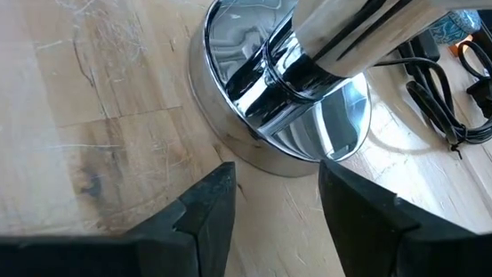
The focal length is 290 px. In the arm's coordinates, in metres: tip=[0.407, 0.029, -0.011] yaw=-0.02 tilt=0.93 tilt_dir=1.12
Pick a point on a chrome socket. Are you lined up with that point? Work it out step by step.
Chrome socket: pixel (276, 101)
Going straight down, the gripper lands at: (266, 186)
Offset right in the image ≈ -0.010 m, ignoring height (the point only appears right of the landing spot because of the viewpoint)
Offset up in the image ≈ 0.026 m
Image right, in the arm's axes = (cos(yaw), sin(yaw)) = (cos(-0.02), sin(-0.02)) = (1.000, -0.020)
Image up, in the arm's axes = (-sin(yaw), cos(yaw)) = (0.020, 1.000)
Move = offset right × image right + offset up × image up = -0.010 × (1.000, -0.020) + 0.026 × (0.020, 1.000) = (-0.009, 0.026) m
Target = tip + move = (0.407, 0.029) + (-0.009, 0.026) = (0.398, 0.055) m
Length of the move = √((-0.009)² + 0.026²) = 0.028 m
Lined up (within 0.02 m)? 0.028 ≥ 0.02, so no
